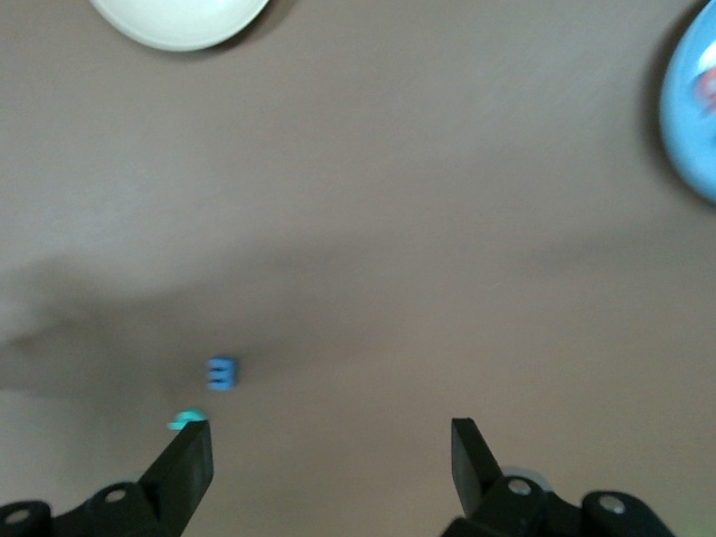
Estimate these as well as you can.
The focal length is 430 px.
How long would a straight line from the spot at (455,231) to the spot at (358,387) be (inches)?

7.7 inches

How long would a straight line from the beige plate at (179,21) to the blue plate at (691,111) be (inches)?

17.8 inches

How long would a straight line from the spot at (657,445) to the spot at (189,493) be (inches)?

19.5 inches

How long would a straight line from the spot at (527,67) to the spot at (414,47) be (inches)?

4.0 inches

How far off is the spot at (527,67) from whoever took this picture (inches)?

14.8 inches

